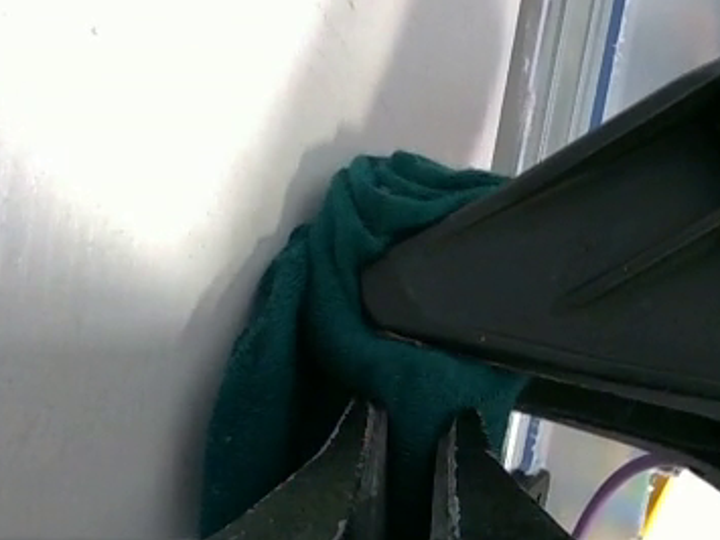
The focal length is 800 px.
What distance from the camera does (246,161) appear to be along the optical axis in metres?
0.131

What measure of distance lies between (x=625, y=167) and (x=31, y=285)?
0.098 meters

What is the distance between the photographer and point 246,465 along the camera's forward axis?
13.3cm

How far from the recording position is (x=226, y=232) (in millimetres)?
131

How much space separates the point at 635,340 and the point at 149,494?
84mm

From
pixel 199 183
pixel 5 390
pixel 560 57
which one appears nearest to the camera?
pixel 5 390

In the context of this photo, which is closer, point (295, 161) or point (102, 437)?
point (102, 437)

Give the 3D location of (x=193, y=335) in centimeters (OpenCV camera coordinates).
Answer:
(-2.6, 1.1, 12.9)

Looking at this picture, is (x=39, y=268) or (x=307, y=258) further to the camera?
(x=307, y=258)

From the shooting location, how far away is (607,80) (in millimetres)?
282

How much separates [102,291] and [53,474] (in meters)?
0.025

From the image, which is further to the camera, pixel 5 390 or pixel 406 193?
pixel 406 193

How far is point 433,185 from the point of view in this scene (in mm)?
154

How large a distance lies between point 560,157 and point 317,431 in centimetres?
6.4

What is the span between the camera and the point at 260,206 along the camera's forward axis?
0.137 metres

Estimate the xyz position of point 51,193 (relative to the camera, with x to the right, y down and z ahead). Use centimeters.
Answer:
(-3.7, -0.9, 10.1)

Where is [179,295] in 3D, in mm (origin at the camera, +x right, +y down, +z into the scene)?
(-27, 4, 124)

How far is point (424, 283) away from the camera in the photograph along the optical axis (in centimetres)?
13.8

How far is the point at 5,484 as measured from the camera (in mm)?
104

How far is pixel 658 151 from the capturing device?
0.140 m

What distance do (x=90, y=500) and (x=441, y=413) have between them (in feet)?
0.174

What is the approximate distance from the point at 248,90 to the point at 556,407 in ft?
0.284

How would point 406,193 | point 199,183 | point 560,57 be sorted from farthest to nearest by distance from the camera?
point 560,57 → point 406,193 → point 199,183
